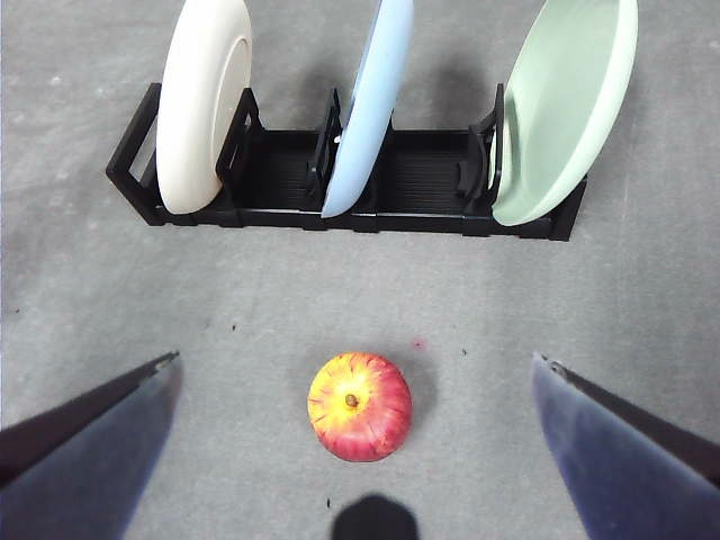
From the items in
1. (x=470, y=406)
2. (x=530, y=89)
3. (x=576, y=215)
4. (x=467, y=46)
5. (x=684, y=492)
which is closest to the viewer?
(x=684, y=492)

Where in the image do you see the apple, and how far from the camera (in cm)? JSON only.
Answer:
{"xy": [358, 406], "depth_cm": 33.1}

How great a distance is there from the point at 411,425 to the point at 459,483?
2.00 inches

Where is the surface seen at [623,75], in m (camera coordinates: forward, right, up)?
(0.301, 0.150, 0.114)

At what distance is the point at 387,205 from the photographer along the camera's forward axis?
476 millimetres

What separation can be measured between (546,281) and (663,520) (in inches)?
13.81

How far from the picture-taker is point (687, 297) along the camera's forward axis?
0.398m

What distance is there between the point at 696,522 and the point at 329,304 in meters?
0.368

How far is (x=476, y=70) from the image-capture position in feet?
1.851

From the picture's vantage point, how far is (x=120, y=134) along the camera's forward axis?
22.96 inches

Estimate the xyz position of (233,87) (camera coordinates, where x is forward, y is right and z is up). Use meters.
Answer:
(0.430, -0.114, 0.153)

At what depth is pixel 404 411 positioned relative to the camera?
32.7 centimetres

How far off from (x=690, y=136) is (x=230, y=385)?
47.3 centimetres

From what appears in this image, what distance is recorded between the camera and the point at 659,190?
0.452 m

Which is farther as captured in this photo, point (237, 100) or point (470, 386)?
point (237, 100)

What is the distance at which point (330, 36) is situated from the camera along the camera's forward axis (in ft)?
2.064

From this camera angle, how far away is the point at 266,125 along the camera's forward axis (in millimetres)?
562

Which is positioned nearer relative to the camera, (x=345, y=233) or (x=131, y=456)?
(x=131, y=456)
